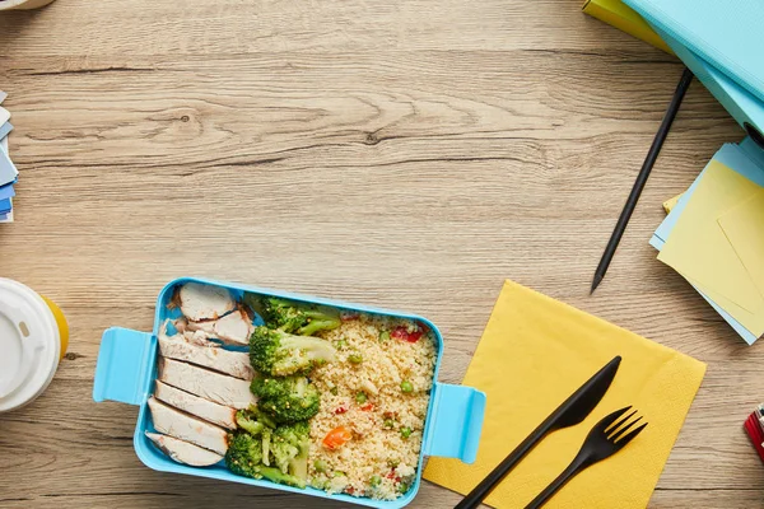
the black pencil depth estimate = 31.7 inches.
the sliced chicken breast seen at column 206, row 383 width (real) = 0.8 inches.
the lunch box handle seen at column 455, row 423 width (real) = 2.0 inches.
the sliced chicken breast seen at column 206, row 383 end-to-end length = 3.0 inches.
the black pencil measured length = 7.3 inches.
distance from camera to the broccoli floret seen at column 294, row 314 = 29.8 inches.
